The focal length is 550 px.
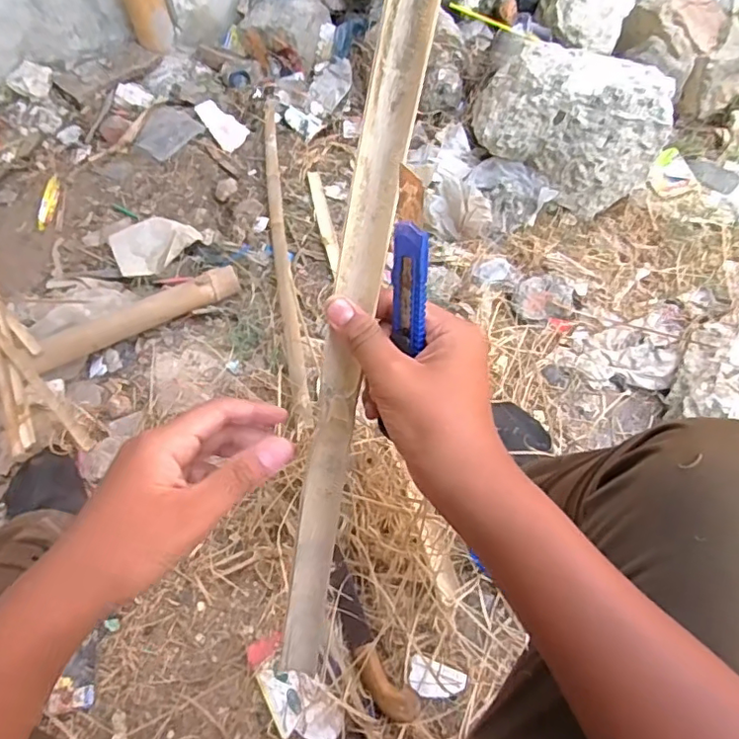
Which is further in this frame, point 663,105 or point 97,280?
point 97,280

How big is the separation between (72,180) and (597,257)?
1.02 metres

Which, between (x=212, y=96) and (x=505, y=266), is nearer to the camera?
(x=505, y=266)

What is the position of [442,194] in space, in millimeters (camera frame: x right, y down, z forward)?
(136, -329, 1034)

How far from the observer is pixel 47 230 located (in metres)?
1.05

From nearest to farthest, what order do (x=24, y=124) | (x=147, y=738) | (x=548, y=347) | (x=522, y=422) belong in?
(x=147, y=738) < (x=522, y=422) < (x=548, y=347) < (x=24, y=124)

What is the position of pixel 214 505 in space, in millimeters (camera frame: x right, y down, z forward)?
(-84, 73, 298)

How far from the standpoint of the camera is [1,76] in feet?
3.87

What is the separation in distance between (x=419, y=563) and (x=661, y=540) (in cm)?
40.6

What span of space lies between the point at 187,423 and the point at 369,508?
1.453 ft

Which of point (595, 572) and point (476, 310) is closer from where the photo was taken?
point (595, 572)

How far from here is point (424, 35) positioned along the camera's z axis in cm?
30.9

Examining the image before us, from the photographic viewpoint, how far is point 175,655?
0.69 metres

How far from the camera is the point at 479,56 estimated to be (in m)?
1.19

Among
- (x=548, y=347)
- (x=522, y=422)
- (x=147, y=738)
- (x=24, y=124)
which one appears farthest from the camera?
(x=24, y=124)

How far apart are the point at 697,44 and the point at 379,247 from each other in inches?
43.52

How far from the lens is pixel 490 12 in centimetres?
115.0

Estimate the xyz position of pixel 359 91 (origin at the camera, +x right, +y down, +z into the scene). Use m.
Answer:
(-0.022, -0.598, 1.186)

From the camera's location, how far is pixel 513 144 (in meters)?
1.01

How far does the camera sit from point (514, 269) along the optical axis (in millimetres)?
981

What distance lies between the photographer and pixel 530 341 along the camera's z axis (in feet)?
3.02

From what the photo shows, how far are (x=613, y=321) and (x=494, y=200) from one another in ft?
1.00

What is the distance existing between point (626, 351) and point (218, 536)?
69.1cm
